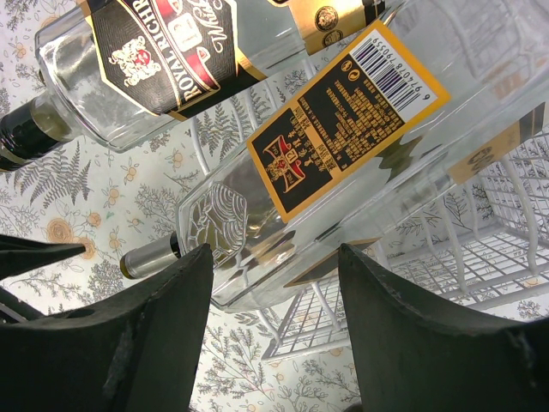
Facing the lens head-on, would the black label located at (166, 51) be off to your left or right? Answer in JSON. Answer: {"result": "right"}
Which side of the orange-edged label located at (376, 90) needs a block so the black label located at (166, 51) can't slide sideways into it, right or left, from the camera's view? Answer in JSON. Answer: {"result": "left"}
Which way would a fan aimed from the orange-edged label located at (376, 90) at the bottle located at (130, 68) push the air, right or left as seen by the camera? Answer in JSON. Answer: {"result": "left"}
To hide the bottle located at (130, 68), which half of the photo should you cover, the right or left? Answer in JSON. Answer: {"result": "left"}
